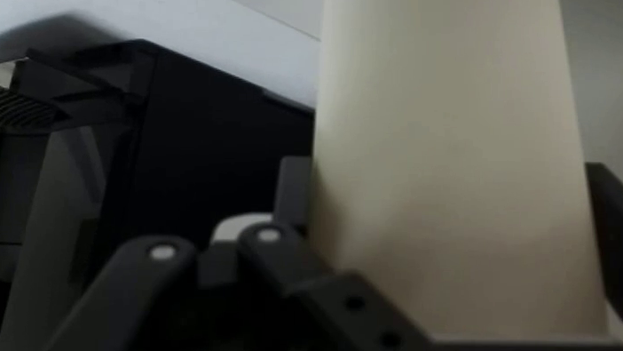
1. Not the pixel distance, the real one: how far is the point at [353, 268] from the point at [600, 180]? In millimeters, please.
61
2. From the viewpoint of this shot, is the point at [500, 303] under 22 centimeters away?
Yes
